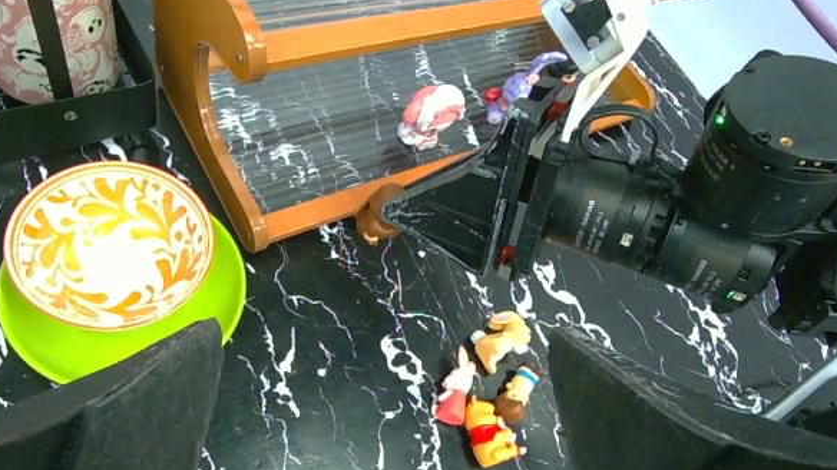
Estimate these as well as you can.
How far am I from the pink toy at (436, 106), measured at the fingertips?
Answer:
Around 34.2 centimeters.
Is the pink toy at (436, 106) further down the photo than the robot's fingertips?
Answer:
No.
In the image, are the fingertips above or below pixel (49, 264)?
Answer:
Below.
